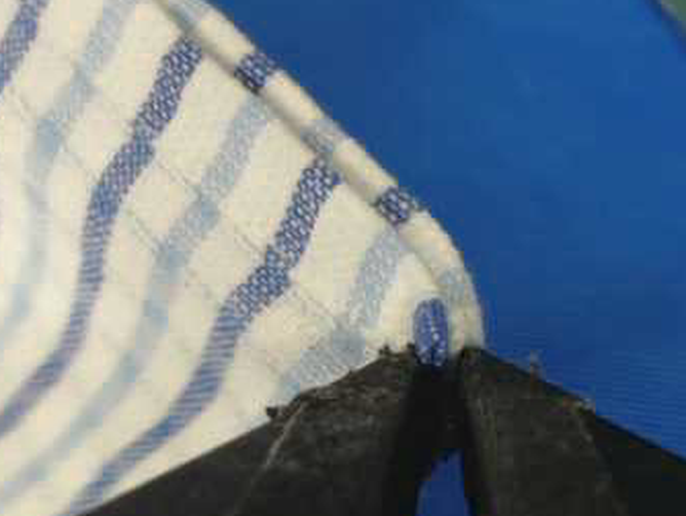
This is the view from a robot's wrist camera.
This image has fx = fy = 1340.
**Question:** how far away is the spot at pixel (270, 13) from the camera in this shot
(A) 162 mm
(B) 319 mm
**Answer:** B

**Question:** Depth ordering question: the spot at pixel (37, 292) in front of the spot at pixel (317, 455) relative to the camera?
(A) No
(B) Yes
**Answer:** A

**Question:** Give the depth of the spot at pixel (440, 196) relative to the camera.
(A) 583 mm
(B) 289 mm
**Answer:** B

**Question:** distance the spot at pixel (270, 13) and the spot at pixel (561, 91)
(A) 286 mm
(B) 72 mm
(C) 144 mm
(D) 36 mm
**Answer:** B

